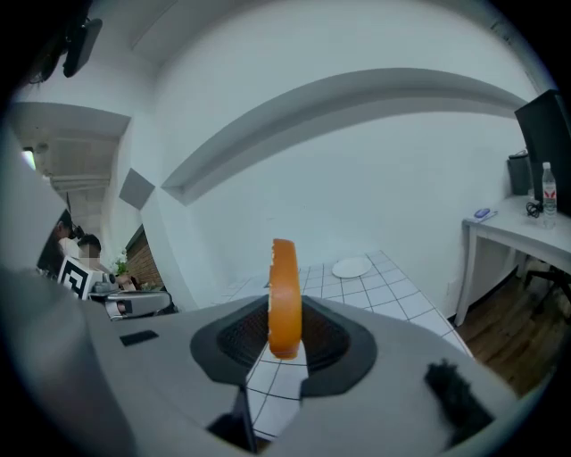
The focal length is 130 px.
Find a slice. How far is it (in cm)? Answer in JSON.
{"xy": [283, 295], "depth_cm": 9.3}
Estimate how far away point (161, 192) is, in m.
0.624
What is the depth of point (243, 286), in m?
0.666
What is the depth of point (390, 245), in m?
0.514
